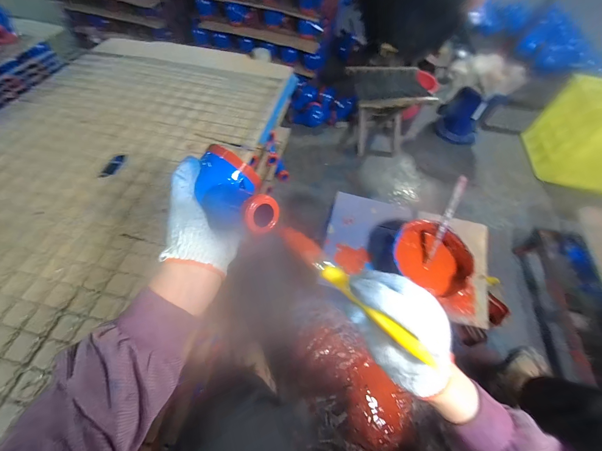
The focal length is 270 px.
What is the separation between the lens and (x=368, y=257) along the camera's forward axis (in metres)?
0.641

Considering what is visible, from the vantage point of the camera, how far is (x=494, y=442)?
25.3 centimetres

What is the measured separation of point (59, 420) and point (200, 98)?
66.5 centimetres

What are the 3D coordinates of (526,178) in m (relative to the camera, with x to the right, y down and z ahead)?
(0.989, -0.205, 1.173)

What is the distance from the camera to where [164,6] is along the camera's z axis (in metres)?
1.316

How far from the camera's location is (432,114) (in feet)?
4.108

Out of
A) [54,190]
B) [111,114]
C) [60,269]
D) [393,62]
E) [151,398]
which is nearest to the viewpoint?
[151,398]

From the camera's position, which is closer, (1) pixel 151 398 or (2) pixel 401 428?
(1) pixel 151 398

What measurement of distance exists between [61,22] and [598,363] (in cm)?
234.1

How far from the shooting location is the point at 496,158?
1.218m

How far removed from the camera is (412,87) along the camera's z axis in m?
1.079

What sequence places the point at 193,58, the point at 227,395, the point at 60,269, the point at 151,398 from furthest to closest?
1. the point at 193,58
2. the point at 60,269
3. the point at 227,395
4. the point at 151,398

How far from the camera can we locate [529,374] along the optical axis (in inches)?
26.45

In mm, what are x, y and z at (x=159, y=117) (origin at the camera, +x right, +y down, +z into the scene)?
(-325, -247, 614)

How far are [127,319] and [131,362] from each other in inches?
1.44

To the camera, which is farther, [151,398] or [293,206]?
[293,206]

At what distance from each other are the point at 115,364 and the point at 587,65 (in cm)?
181.7

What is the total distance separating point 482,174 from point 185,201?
4.163ft

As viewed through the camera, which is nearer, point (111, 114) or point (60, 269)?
point (60, 269)

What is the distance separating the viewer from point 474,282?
0.602 meters

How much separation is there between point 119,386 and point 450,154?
135.3cm

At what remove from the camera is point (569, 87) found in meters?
1.048

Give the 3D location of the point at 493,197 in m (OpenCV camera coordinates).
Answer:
(0.771, -0.111, 1.069)
